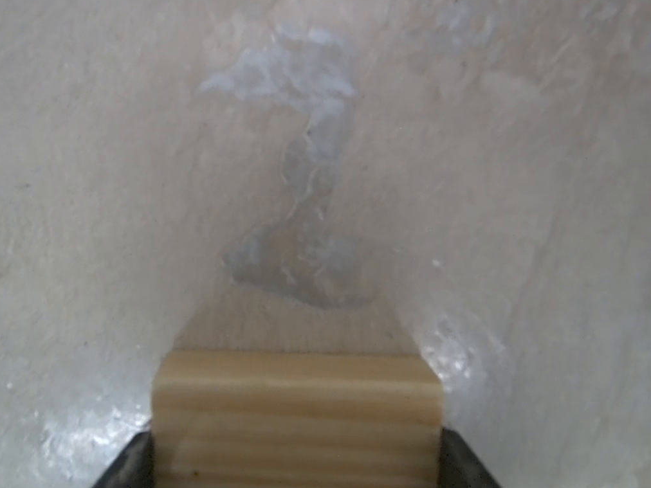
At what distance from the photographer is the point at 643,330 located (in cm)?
10.8

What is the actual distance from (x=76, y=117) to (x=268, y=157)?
0.043m

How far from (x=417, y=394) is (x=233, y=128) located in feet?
0.212

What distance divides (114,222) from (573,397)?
11.4 centimetres

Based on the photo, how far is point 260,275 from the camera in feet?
0.326

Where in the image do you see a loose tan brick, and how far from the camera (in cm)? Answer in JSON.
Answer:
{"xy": [296, 404], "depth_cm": 9.1}

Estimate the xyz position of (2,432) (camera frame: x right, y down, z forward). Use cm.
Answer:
(-7.8, 4.2, 10.2)

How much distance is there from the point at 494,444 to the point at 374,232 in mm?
57

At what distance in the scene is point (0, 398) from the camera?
3.97 inches

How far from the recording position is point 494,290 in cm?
10.4

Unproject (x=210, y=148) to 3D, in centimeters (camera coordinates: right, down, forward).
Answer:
(-2.5, -2.0, 9.3)

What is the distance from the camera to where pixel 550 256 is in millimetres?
103

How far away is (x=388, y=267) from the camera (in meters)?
0.101

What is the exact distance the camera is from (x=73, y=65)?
88mm

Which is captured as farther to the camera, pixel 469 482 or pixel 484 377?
pixel 484 377

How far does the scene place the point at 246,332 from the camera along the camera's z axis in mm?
102
